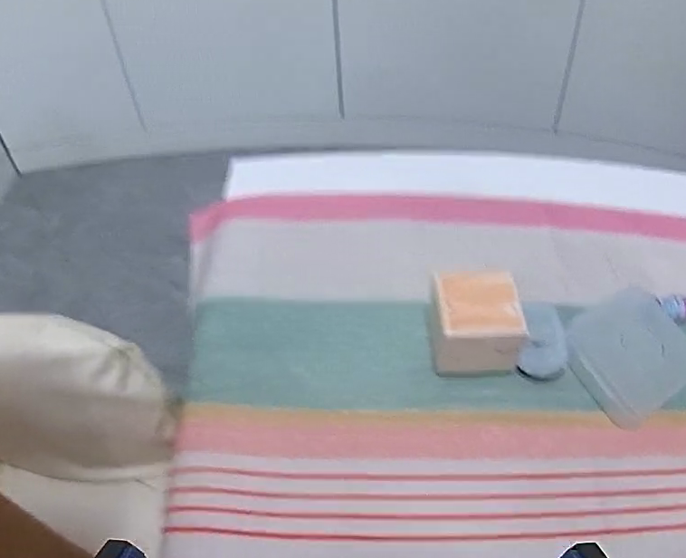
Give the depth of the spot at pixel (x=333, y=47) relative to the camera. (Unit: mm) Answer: 1078 millimetres
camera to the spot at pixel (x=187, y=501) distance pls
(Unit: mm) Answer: 297 millimetres
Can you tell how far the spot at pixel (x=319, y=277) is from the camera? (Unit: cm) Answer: 40.5 centimetres
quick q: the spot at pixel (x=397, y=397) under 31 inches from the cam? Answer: Yes
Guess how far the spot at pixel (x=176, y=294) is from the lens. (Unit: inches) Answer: 39.8 inches
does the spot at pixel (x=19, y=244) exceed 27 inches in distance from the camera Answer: Yes
